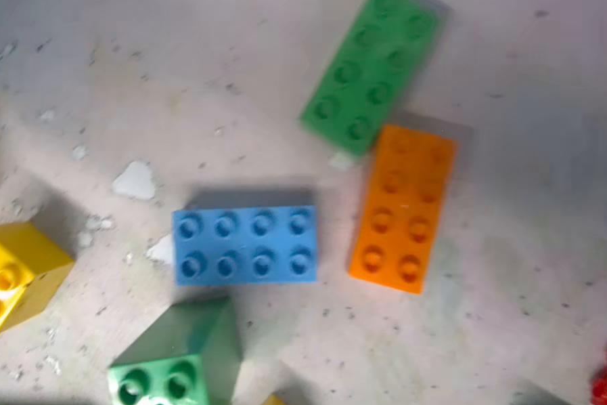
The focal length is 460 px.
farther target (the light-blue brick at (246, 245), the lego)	The light-blue brick
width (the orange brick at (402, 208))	33 millimeters
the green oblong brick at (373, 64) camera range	195 millimeters
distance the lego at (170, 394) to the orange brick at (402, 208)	118 millimeters
